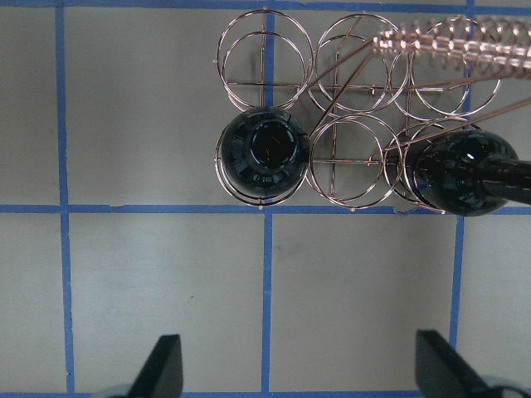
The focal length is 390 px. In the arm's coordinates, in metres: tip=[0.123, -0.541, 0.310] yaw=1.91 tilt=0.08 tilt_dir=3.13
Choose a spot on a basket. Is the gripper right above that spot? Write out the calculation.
Basket: at (452, 43)
Going straight down, the gripper lands at: (270, 238)
Offset right in the picture ≈ 0.057 m
Offset up in the picture ≈ 0.113 m
Picture right, in the arm's axes = (cos(yaw), sin(yaw)) = (cos(1.91), sin(1.91)) = (-0.333, 0.943)
Picture up, in the arm's axes = (-sin(yaw), cos(yaw)) = (-0.943, -0.333)
Move = offset right × picture right + offset up × picture up = 0.057 × (-0.333, 0.943) + 0.113 × (-0.943, -0.333) = (-0.126, 0.016) m
New position = tip + move = (0.123, -0.541) + (-0.126, 0.016) = (-0.003, -0.525) m
Distance to move = √((-0.126)² + 0.016²) = 0.127 m
Lined up (within 0.02 m)? 0.127 ≥ 0.02, so no
